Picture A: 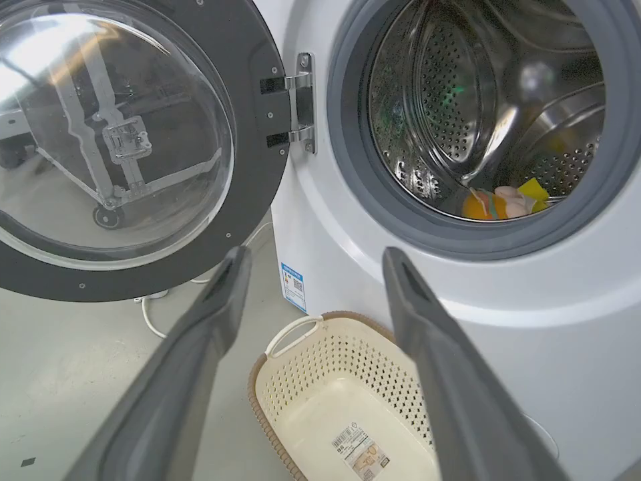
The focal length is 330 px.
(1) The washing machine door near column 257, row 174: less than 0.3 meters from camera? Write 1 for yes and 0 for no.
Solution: 0
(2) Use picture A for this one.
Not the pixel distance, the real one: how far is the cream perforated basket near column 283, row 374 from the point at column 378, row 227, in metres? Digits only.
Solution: 0.296
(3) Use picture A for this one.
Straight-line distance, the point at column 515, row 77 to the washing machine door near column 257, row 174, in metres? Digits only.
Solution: 0.520
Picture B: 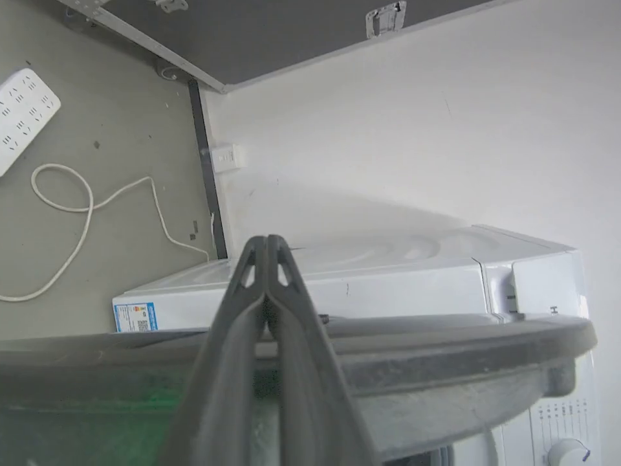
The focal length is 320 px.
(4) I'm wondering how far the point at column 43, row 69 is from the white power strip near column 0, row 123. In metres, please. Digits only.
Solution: 0.205
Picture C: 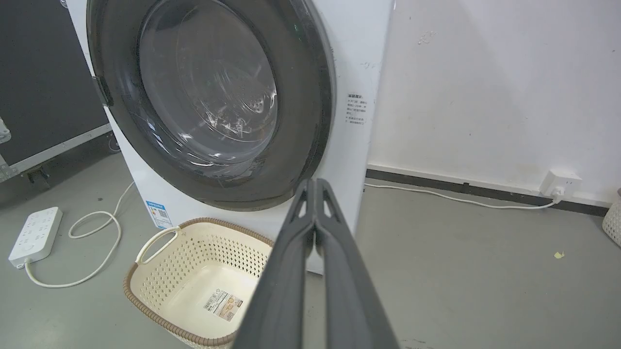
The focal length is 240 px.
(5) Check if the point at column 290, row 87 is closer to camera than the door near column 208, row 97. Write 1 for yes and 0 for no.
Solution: 1
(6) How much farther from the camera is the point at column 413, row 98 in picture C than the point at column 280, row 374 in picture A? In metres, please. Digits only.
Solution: 0.295
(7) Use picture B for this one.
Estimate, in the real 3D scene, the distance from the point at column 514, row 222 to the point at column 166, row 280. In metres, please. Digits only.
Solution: 1.013
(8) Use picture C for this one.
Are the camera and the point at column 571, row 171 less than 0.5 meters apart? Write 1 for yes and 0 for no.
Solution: 0
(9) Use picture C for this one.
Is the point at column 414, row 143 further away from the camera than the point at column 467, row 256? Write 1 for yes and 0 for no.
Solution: 1
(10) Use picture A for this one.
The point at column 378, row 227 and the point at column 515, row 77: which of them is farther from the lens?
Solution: point at column 515, row 77
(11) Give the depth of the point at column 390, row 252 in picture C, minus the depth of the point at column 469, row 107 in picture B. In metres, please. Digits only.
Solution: -0.288
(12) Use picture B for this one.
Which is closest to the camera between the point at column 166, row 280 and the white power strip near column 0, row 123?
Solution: white power strip near column 0, row 123
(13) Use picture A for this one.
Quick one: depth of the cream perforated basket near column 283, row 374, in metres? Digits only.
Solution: 0.553
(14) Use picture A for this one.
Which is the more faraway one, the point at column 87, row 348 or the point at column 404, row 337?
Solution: point at column 87, row 348
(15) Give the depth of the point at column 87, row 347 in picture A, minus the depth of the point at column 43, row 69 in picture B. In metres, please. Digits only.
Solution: 0.122
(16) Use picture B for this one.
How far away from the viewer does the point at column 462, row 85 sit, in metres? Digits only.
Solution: 1.016
